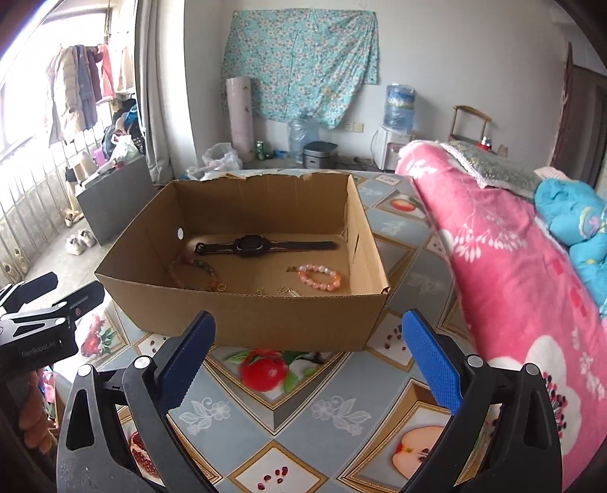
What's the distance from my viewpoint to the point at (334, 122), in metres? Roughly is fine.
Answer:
1.78 metres
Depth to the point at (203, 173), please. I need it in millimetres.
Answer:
1507 millimetres
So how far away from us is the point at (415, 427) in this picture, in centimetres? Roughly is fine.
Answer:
16 centimetres
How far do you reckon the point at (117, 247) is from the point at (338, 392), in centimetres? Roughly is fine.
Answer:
30 centimetres
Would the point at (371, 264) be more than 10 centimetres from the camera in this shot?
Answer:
yes
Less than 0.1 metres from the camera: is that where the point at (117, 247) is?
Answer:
no
